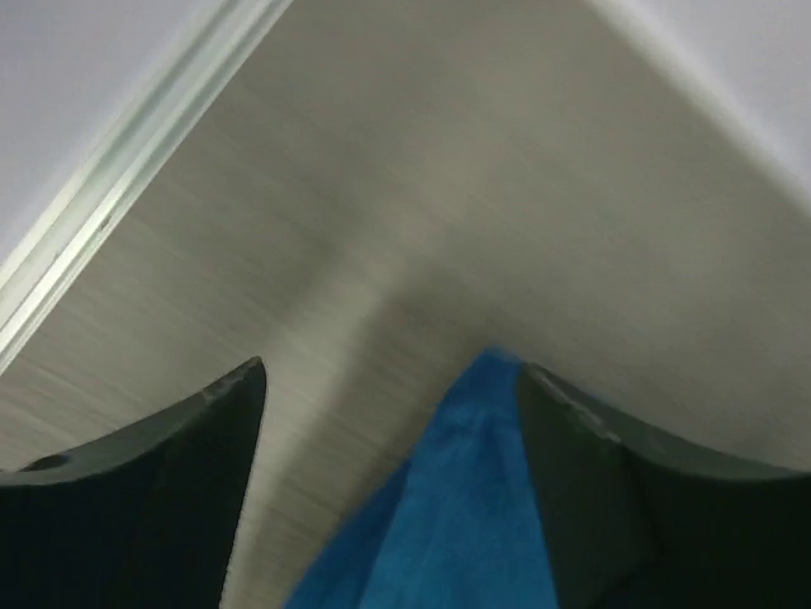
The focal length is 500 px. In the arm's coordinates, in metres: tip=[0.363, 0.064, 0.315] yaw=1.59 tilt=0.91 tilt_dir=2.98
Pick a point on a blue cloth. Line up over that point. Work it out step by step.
Blue cloth: pixel (449, 538)
Going straight down, the gripper lands at: (321, 330)
Offset right in the image ≈ 0.116 m
Offset up in the image ≈ -0.192 m
Image right, in the arm's axes = (cos(yaw), sin(yaw)) = (cos(1.59), sin(1.59)) = (-0.019, 1.000)
Image up, in the arm's axes = (-sin(yaw), cos(yaw)) = (-1.000, -0.019)
Move = offset right × image right + offset up × image up = 0.116 × (-0.019, 1.000) + (-0.192) × (-1.000, -0.019) = (0.190, 0.120) m
Target = tip + move = (0.363, 0.064) + (0.190, 0.120) = (0.553, 0.184) m
Length of the move = √(0.190² + 0.120²) = 0.225 m
Lined up before moving (within 0.02 m)? 0.225 ≥ 0.02, so no
